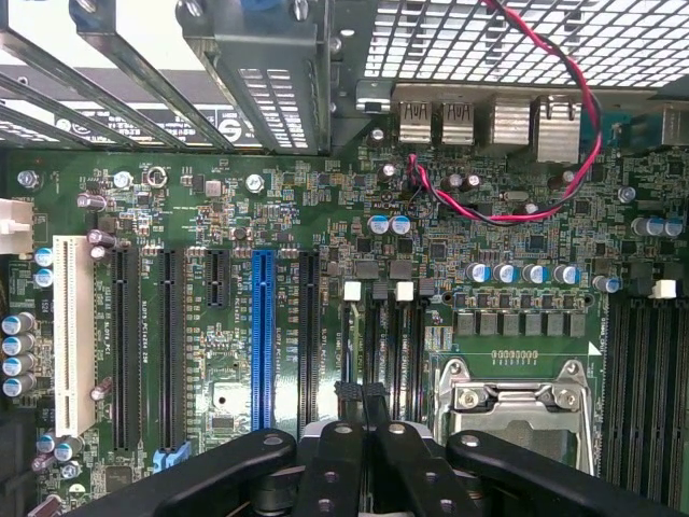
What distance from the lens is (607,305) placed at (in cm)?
19.7

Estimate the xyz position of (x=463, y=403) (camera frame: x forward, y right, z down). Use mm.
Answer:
(192, 54, 64)

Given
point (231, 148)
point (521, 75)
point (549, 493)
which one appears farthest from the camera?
point (231, 148)

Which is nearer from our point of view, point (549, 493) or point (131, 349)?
point (549, 493)

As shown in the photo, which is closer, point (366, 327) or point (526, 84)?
point (526, 84)

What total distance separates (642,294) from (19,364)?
0.272 m

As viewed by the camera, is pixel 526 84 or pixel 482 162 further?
pixel 482 162

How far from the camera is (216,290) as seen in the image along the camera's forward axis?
18.5cm

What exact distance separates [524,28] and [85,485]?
24.3 centimetres

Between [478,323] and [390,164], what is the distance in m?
0.082

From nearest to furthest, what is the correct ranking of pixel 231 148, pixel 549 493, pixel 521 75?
pixel 549 493
pixel 521 75
pixel 231 148

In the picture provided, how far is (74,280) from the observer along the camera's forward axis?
17.7cm

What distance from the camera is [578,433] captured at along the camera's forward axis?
7.70 inches

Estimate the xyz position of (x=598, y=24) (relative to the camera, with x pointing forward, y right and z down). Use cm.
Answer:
(11.2, 6.8, -6.4)

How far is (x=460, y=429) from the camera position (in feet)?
0.624

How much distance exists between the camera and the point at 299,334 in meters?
0.192

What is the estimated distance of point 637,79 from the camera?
0.488ft

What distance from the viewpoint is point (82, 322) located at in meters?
0.182

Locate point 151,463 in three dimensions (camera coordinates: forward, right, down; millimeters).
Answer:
(195, -89, 93)

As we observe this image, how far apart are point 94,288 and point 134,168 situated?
0.057 m

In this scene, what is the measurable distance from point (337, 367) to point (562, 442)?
0.366ft

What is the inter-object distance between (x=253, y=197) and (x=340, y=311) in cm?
6.5

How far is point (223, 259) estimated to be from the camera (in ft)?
0.608
